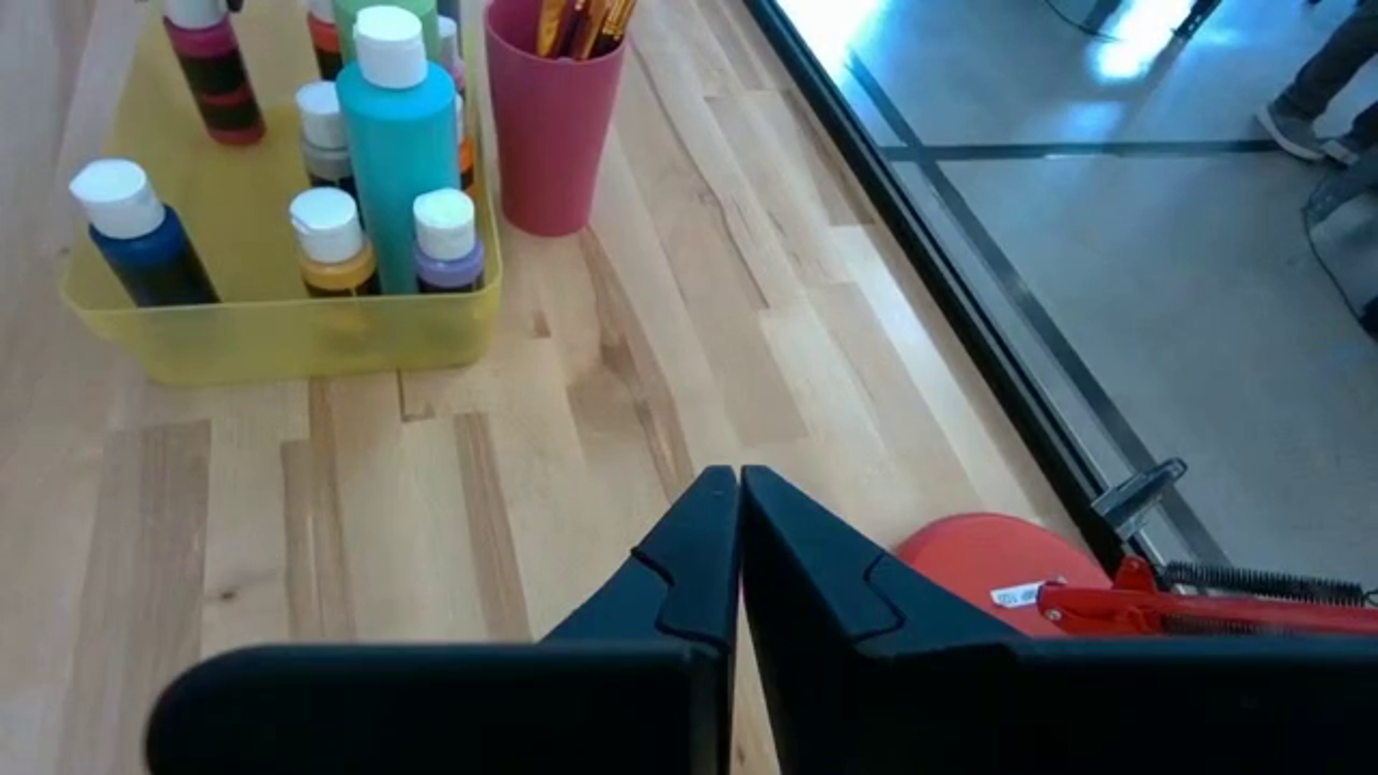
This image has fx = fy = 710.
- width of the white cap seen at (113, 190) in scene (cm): 2.6
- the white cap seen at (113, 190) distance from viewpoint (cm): 28.6
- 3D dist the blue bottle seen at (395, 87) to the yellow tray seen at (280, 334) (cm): 12.8
